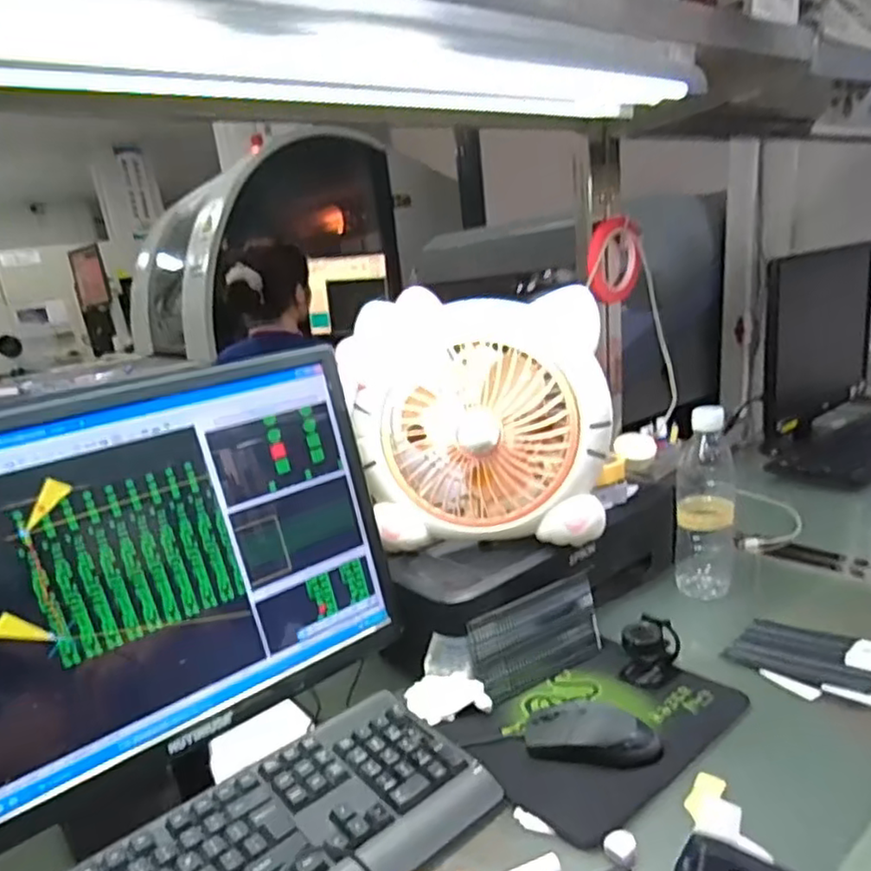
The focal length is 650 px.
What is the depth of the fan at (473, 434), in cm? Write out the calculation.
Opposite edges: (350, 416), (613, 416)
Actual span: about 27.7 cm
Span in the image = 613 - 350 = 263 px
Depth = focal length * actual span / span in the image = 650 * 27.7 / 263 = 68.5 cm
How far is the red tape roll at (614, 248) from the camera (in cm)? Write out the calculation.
Opposite edges: (614, 215), (614, 305)
Actual span: about 13.4 cm
Span in the image = 305 - 215 = 90 px
Depth = focal length * actual span / span in the image = 650 * 13.4 / 90 = 96.8 cm
